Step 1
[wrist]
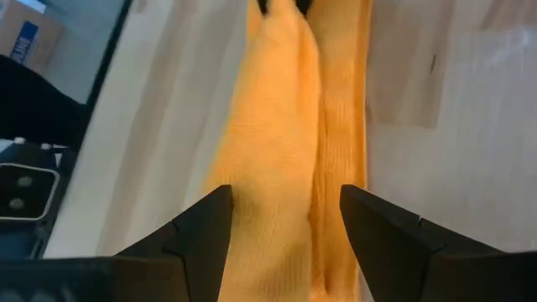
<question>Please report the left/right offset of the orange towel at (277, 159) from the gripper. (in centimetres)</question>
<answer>left: 0.6 cm</answer>
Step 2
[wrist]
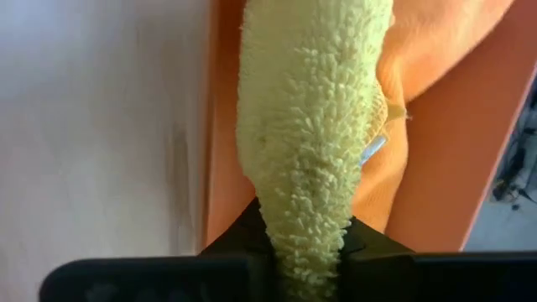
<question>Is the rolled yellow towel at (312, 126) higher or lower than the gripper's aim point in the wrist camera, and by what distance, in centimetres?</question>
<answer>up: 3.8 cm</answer>
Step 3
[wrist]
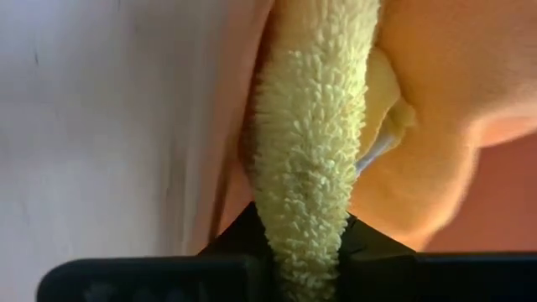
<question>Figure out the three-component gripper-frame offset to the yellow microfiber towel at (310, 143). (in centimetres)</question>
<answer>right: 0.0 cm, up: 3.4 cm, back: 3.3 cm</answer>
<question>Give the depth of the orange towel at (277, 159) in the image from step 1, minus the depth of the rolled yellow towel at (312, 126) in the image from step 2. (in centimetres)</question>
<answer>5.6 cm</answer>
